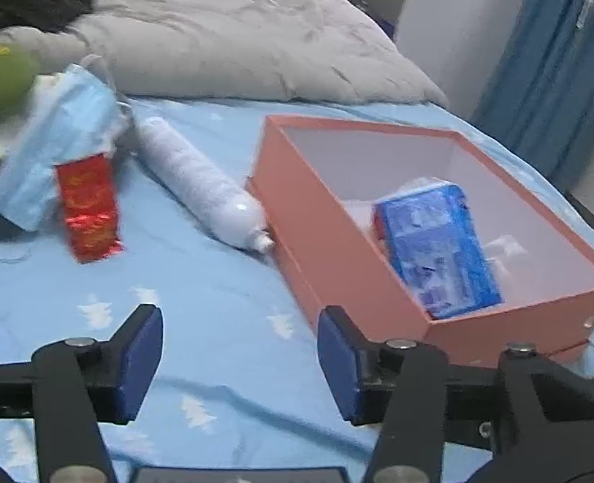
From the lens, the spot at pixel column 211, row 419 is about 40.4 cm away.
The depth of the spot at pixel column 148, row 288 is 50.7 cm.
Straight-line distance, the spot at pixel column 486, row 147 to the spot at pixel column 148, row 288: 83.4 cm.
